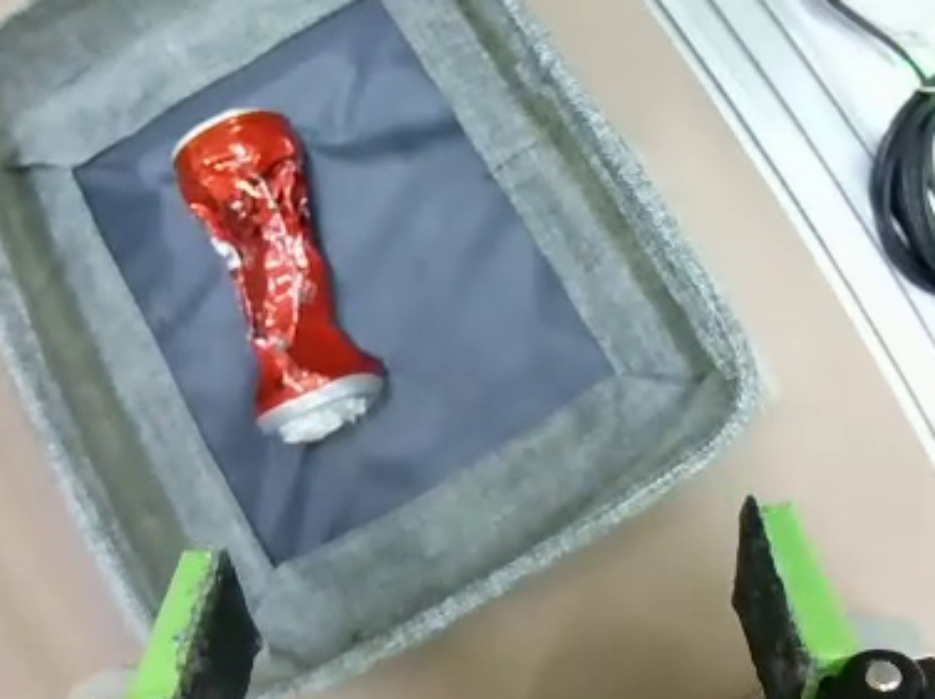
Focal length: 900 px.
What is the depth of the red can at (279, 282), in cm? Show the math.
Physical span ≈ 12.7 cm
Endpoints: (219, 118), (334, 429)
Span in the image = √((334 − 219)² + (429 − 118)²) = 332 px
Depth = focal length × physical span / span in the image = 900 × 12.7 / 332 = 34.4 cm
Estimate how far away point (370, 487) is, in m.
0.36
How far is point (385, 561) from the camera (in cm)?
34.6
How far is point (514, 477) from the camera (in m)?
0.35
